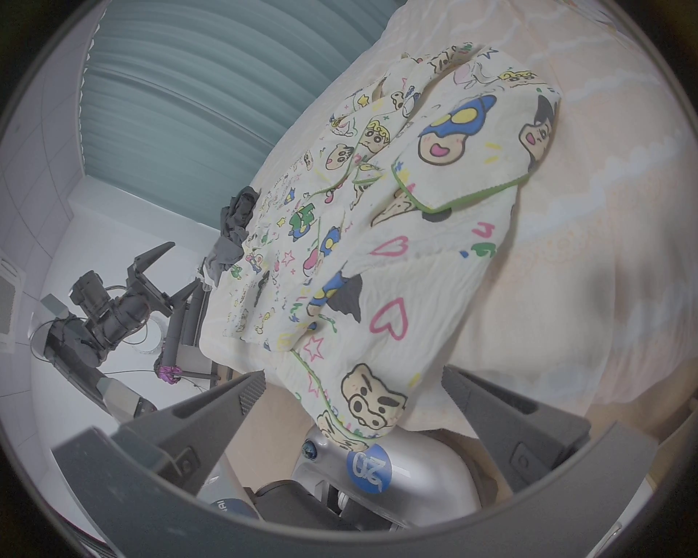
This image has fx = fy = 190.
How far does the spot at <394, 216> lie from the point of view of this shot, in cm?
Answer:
10.9 centimeters
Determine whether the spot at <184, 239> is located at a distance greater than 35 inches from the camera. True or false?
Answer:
true
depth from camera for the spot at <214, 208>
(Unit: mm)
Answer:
2063 millimeters
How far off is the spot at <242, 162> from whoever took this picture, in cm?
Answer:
156.2 centimeters
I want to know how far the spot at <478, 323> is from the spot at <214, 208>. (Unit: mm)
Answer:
2854 millimeters
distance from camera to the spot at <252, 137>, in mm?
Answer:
1321 millimeters
